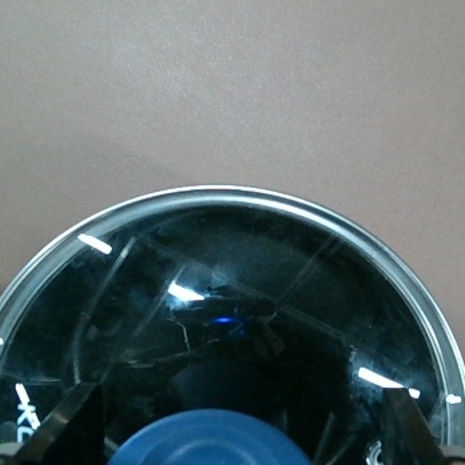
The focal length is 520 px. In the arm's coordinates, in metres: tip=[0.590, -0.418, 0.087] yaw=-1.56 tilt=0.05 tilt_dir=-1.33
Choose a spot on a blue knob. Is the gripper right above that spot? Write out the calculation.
Blue knob: pixel (209, 464)
Going straight down, the gripper lands at: (243, 399)
Offset right in the picture ~ -0.008 m
Offset up in the picture ~ -0.002 m
Picture right, in the arm's axes = (cos(yaw), sin(yaw)) = (cos(-1.56), sin(-1.56)) = (0.011, -1.000)
Picture up, in the arm's axes = (-sin(yaw), cos(yaw)) = (1.000, 0.011)
Move = offset right * picture right + offset up * picture up = -0.008 * (0.011, -1.000) + (-0.002) * (1.000, 0.011) = (-0.002, 0.008) m
New position = tip + move = (0.590, -0.418) + (-0.002, 0.008) = (0.588, -0.410) m
Length of the move = sqrt((-0.002)**2 + 0.008**2) = 0.008 m
Lined up (within 0.02 m)? 0.008 < 0.02, so yes
